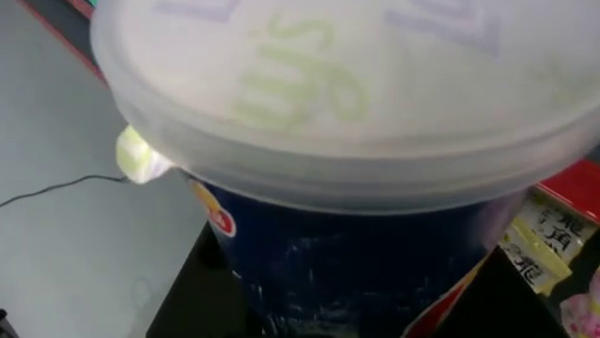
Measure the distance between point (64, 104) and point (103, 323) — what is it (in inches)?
36.15

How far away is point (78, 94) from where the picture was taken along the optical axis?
5.333ft

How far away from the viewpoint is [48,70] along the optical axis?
171.2cm

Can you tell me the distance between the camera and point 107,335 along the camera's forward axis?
3.848 ft

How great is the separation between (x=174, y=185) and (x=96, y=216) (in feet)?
0.943

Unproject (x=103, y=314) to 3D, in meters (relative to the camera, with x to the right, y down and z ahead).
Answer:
(-0.596, 0.441, 1.202)

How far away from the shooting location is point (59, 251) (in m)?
1.325

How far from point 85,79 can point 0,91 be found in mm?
382

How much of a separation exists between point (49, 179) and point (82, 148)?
0.515ft

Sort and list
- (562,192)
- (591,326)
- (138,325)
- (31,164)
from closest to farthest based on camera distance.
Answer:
(562,192) → (591,326) → (138,325) → (31,164)

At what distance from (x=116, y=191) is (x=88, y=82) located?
1.839ft

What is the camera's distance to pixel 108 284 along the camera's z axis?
1246 mm

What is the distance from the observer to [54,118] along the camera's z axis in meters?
1.586

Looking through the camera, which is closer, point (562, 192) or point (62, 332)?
point (562, 192)

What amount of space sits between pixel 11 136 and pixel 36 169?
22.4cm

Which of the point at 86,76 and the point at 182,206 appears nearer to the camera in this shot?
the point at 182,206

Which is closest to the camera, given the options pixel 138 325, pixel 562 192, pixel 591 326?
pixel 562 192

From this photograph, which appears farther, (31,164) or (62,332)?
(31,164)

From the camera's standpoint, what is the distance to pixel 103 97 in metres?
1.600

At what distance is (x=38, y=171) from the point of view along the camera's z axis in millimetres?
1481

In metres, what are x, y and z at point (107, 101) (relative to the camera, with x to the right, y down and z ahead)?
(-0.776, -0.272, 1.587)

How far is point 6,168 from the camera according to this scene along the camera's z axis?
1.503 m

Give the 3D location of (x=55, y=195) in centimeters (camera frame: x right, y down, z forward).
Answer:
(-88.2, 9.7, 142.6)
